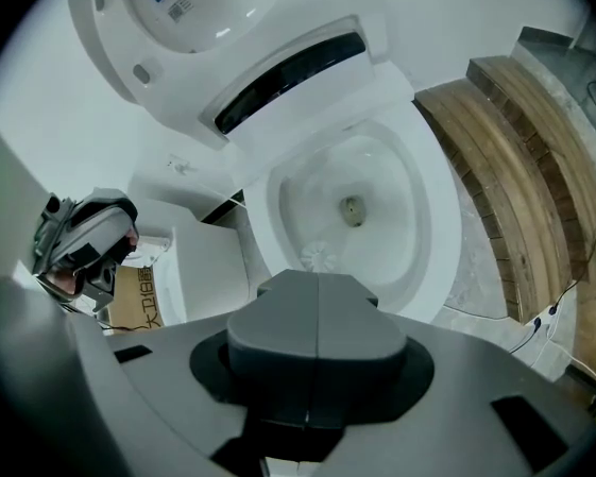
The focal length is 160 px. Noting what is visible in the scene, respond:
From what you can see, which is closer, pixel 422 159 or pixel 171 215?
pixel 422 159

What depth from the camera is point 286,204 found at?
0.40 m

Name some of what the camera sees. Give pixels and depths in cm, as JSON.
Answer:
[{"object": "white toilet bowl", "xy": [430, 225], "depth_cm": 19.4}]

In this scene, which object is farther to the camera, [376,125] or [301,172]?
[301,172]

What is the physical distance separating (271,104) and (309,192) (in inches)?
9.82

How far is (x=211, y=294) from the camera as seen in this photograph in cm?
64.3

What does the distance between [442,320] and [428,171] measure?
0.57 meters

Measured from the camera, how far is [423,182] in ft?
0.65

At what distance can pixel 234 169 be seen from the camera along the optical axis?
338mm

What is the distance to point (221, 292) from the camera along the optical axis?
692 millimetres

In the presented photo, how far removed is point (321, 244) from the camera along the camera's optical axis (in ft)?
1.37

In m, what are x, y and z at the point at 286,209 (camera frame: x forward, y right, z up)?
(0.394, -0.030, 0.071)

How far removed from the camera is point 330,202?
469 millimetres

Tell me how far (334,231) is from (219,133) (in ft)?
1.21

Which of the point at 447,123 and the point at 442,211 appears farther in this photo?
the point at 447,123

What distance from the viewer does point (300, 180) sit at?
16.44 inches

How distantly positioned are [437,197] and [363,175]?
0.23 m

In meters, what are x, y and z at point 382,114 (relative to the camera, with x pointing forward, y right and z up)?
(0.225, 0.154, 0.232)
